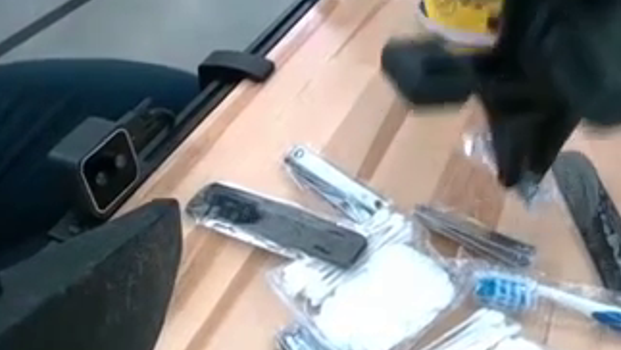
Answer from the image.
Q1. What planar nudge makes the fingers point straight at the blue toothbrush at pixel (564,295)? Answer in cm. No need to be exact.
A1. 11 cm to the right and 16 cm down to line up with the blue toothbrush at pixel (564,295).

